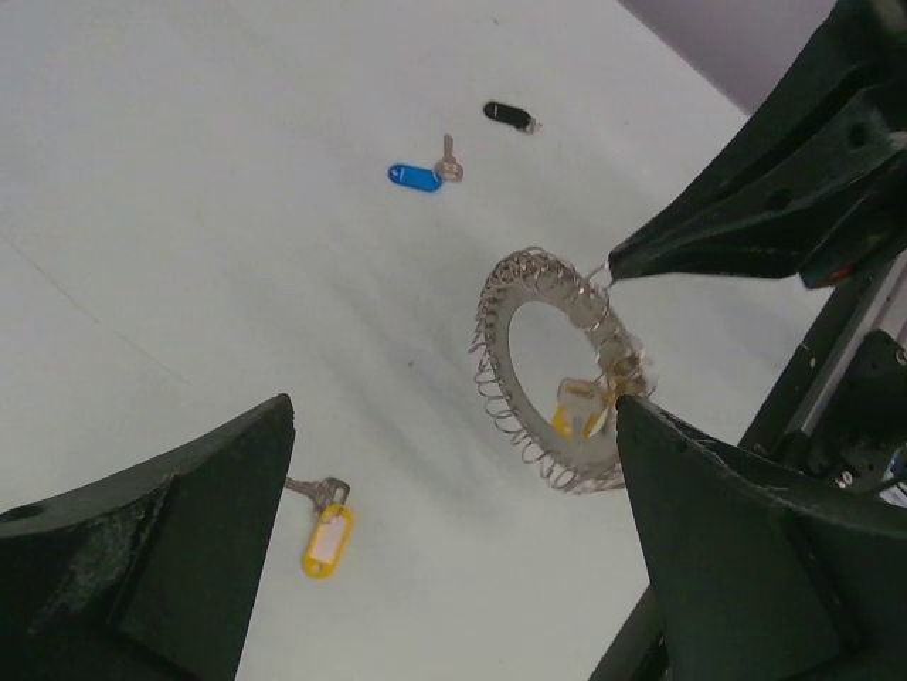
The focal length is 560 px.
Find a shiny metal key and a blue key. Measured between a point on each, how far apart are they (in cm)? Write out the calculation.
Shiny metal key: at (448, 169), depth ≈ 50.9 cm
Blue key: at (407, 176), depth ≈ 49.1 cm
Difference across the image ≈ 3.8 cm
Depth difference = 50.9 − 49.1 = 1.8 cm
Straight-line distance = √(difference across the image² + depth difference²) = √(3.8² + 1.8²) = 4.2 cm
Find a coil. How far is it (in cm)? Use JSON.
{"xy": [530, 275], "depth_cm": 30.0}
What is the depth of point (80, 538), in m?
0.07
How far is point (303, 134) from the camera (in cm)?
48.3
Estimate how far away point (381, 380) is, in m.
0.42
